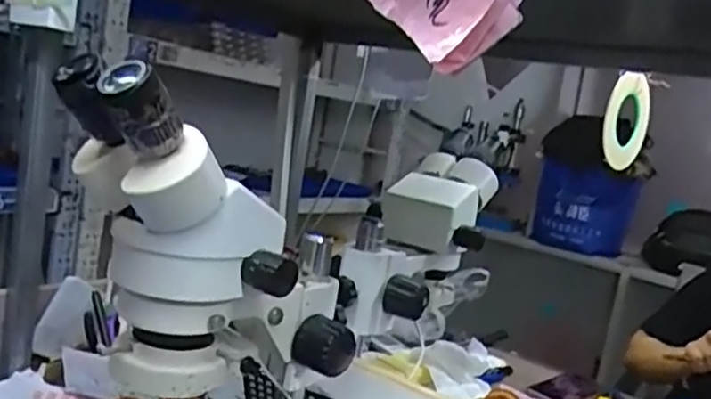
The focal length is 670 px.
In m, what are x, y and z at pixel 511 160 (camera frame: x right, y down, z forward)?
(0.545, -0.135, 2.334)

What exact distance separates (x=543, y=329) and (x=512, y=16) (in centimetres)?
184.9

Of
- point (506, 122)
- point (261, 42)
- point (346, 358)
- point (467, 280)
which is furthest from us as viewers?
point (506, 122)

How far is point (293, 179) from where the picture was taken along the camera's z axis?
114.0 cm

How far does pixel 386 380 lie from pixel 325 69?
1687mm

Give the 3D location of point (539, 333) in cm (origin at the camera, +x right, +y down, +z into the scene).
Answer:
(58.3, 42.5, 212.0)

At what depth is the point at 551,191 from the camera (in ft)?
6.91

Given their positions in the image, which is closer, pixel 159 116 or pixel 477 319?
pixel 159 116

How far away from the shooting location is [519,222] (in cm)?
235.7

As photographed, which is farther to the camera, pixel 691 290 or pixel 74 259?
pixel 74 259

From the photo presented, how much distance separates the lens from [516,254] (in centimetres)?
198.6

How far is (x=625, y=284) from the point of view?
207.4cm

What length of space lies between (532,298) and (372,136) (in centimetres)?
82.5

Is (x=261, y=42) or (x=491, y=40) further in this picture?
(x=261, y=42)

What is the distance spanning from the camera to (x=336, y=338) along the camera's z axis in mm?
612

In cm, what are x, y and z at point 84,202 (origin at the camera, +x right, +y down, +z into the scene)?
(-60.9, 0.7, 150.1)

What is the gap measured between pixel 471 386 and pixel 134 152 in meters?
0.69

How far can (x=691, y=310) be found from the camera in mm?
1355

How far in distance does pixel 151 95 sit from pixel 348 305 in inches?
17.03

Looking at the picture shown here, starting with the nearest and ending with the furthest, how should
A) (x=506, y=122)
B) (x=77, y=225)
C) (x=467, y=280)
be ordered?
(x=467, y=280) → (x=77, y=225) → (x=506, y=122)

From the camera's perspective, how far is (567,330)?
2.12 meters

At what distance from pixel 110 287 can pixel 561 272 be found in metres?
1.52

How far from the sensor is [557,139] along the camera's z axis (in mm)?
2118
